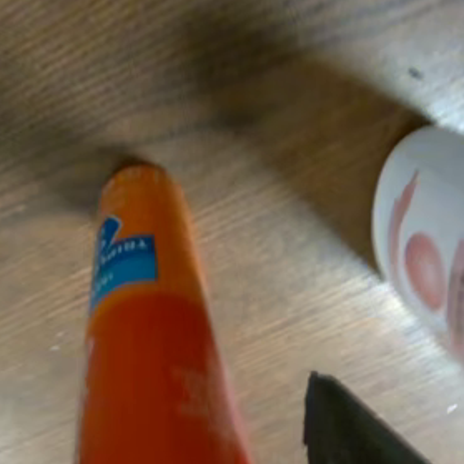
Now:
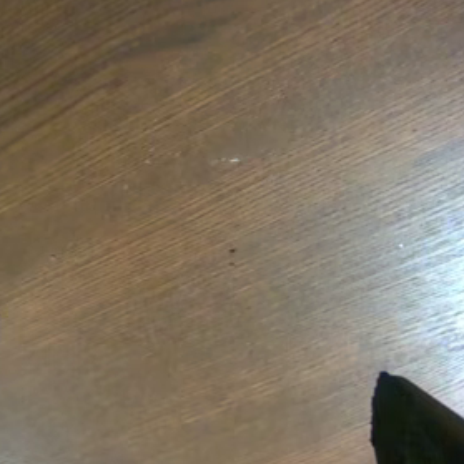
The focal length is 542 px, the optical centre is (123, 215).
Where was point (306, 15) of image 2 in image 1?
[265, 165]
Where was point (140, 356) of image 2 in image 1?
out of view
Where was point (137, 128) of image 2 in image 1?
[36, 311]
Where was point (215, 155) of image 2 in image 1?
hidden
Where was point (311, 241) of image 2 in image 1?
[271, 419]
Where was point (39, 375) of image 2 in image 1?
out of view
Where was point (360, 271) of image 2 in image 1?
hidden
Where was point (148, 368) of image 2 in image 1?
out of view
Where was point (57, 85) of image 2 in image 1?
out of view
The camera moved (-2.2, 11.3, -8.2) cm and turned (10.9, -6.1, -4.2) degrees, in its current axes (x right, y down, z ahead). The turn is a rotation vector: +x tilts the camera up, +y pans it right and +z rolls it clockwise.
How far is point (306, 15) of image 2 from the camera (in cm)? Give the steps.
Same point in image 1: (265, 165)
Lens distortion: small
Corrected for the turn = (265, 165) rotated by (-10.9, 6.1, 4.2) degrees = (329, 282)
Disparity in y = 282 - 15 = 267 px
Pixels from centre = 282 - 215 = 67 px
Depth = (focal length * move down - pixels from centre * move ahead) / disparity = (542 * 11.3 - 67 * (-8.2)) / 267 = (6124.6 - (-549.4)) / 267 = 6674 / 267 = 25.0 cm
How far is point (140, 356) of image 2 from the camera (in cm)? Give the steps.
Same point in image 1: out of view, so can't triangulate
Depth by eye ≈ 29.8 cm
